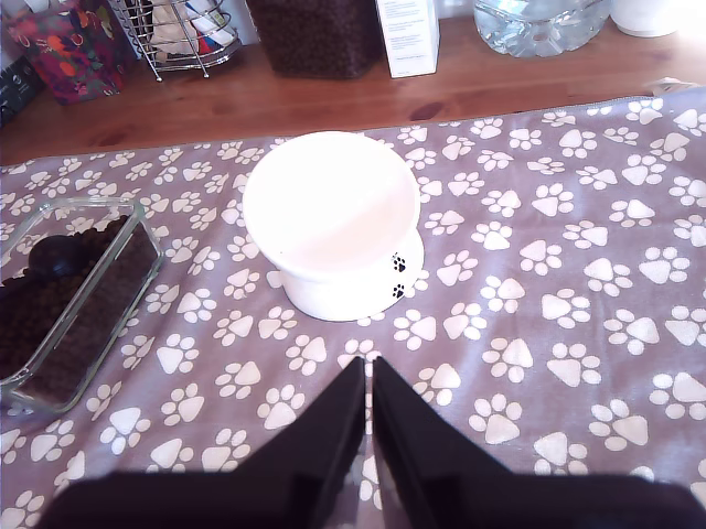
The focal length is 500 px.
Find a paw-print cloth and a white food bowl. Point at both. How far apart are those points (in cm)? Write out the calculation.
Paw-print cloth: at (547, 327), depth ≈ 34.1 cm
White food bowl: at (332, 198), depth ≈ 40.1 cm
Offset across the image ≈ 17.8 cm
Depth offset = 40.1 - 34.1 = 6.0 cm
Straight-line distance = √(offset across the image² + depth offset²) = √(17.8² + 6.0²) = 18.8 cm
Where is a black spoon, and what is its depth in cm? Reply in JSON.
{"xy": [60, 256], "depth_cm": 41.4}
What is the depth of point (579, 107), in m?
0.490
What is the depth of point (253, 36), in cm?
75.4
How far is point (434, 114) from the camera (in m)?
0.542
